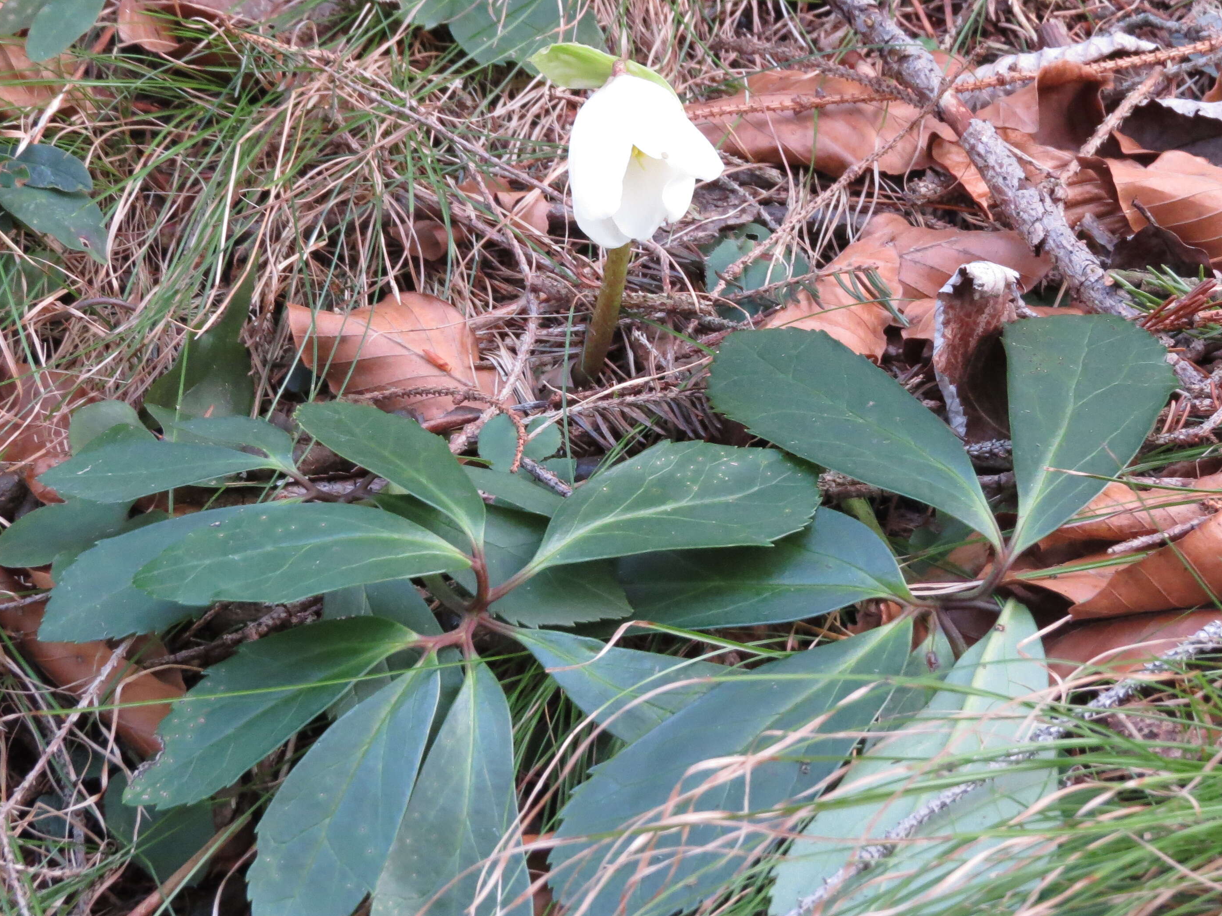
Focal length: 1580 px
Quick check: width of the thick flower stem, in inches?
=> 0.3 inches
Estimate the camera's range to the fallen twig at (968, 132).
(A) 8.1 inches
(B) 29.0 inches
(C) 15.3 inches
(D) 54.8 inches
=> C
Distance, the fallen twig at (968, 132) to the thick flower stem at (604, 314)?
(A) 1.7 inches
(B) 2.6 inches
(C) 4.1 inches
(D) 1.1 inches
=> C
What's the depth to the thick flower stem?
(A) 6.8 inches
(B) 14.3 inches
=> B
